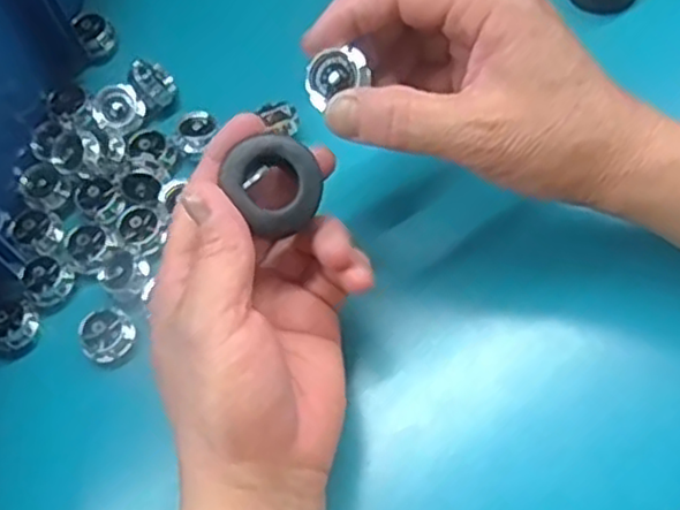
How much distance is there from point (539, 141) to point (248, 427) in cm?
14.4

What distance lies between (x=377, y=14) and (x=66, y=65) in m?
0.201

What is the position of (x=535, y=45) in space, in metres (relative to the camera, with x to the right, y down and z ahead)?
(0.069, -0.073, 0.281)

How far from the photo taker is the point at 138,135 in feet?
1.293

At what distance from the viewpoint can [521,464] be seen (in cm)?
31.2

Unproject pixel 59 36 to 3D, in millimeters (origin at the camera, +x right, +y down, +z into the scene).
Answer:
(-144, -110, 416)

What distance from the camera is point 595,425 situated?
0.315 metres

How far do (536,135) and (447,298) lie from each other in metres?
0.122

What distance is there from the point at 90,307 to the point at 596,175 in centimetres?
23.8

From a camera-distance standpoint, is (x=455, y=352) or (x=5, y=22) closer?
(x=455, y=352)

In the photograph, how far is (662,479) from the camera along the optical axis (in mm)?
302

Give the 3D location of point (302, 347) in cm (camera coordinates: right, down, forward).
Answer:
(-1.4, 3.6, 29.7)

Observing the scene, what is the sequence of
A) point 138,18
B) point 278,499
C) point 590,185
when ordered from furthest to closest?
point 138,18
point 590,185
point 278,499

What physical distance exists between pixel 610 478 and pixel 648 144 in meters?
0.133

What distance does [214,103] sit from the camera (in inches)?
18.41

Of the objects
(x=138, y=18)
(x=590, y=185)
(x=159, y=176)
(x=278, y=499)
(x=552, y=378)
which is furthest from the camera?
(x=138, y=18)

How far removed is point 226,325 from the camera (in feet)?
0.842

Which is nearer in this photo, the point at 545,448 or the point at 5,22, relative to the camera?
the point at 545,448

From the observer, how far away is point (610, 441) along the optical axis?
31.1 centimetres

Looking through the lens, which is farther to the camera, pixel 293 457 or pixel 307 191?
pixel 307 191

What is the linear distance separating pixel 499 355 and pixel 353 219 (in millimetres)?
105

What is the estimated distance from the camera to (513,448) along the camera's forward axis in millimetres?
314

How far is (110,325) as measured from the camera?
34.8 centimetres
